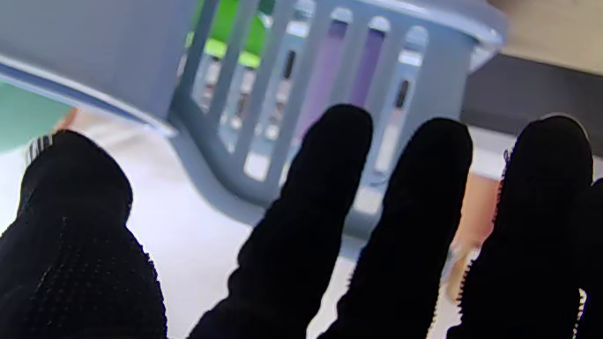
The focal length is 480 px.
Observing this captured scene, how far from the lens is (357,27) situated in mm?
245

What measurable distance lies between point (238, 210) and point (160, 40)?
92mm

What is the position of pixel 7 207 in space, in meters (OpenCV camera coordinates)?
(-0.534, 0.067, 0.906)

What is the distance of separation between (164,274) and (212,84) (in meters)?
0.585

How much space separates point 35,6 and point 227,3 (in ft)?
0.318

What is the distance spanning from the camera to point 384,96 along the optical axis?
0.819 feet

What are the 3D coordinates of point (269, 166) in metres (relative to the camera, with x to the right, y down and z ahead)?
(-0.017, -0.002, 0.259)

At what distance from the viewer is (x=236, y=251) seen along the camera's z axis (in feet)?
2.420

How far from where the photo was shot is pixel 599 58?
1.461 ft

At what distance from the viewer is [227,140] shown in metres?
0.263

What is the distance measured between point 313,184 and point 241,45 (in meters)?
0.151

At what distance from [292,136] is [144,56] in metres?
0.082

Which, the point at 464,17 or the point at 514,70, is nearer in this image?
the point at 464,17

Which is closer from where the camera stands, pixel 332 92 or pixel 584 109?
pixel 332 92

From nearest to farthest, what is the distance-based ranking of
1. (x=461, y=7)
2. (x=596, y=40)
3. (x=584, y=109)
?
(x=461, y=7), (x=596, y=40), (x=584, y=109)

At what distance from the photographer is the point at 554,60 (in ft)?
1.629

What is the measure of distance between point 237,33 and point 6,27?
0.342ft

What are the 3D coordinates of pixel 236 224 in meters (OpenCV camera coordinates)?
(-0.097, 0.082, 0.740)

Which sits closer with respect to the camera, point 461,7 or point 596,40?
point 461,7

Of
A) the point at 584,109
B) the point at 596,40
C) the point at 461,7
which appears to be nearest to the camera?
the point at 461,7

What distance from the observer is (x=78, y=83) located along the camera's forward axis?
20.2 centimetres

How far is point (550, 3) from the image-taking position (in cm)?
34.5

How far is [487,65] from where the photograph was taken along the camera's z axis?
0.583 meters
